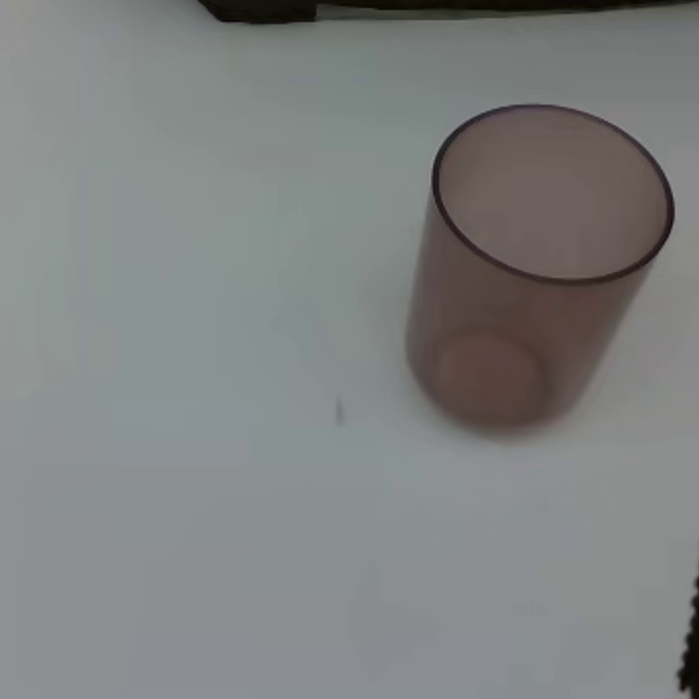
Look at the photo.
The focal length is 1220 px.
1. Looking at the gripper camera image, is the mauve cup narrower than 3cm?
No.
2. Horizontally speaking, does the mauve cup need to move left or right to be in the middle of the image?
Left.
